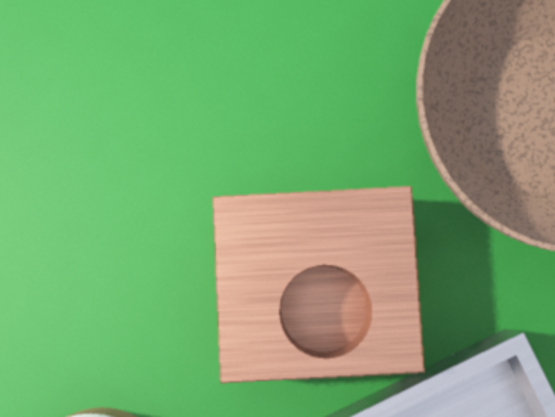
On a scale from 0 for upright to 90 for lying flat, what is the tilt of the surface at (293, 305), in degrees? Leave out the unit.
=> 90
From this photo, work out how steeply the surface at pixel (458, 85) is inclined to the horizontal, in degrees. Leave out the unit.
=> 43
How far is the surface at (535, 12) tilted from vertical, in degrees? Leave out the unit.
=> 44
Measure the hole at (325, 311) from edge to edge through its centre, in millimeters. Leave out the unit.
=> 30
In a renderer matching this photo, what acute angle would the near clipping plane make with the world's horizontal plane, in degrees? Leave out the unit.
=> 6
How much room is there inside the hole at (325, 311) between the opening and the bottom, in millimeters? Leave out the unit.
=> 26
